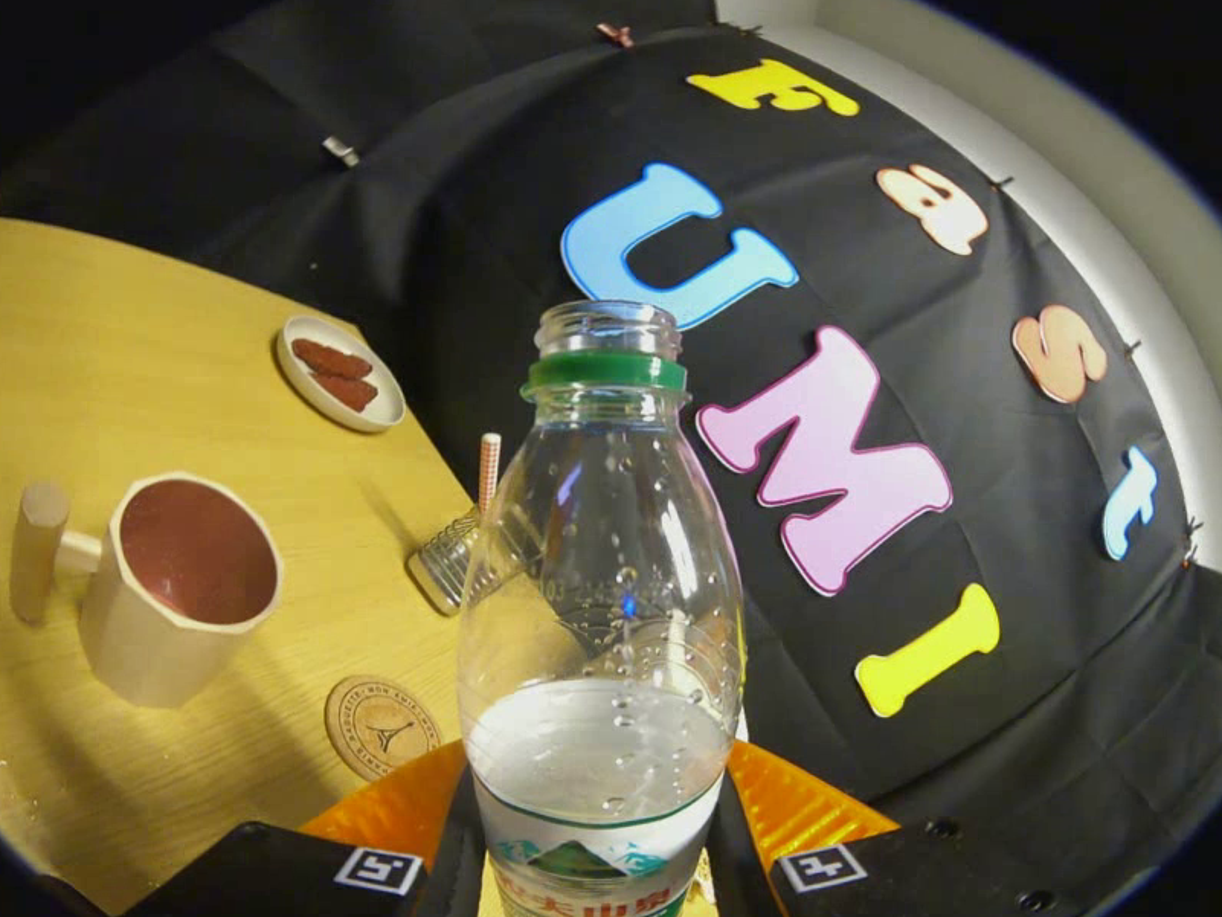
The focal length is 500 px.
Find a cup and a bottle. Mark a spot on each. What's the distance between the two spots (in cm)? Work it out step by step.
Cup: pixel (183, 562), depth ~ 17.7 cm
Bottle: pixel (604, 589), depth ~ 8.7 cm
Offset across the image ~ 19.8 cm
Depth offset = 17.7 - 8.7 = 9.0 cm
Straight-line distance = sqrt(offset across the image**2 + depth offset**2) = sqrt(19.8**2 + 9.0**2) = 21.7 cm
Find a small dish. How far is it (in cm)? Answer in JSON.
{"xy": [305, 325], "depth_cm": 58.8}
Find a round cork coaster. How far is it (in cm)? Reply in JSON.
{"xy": [380, 727], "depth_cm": 26.9}
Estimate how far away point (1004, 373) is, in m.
0.57
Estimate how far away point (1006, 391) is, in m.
0.58
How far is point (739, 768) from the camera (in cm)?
11.2
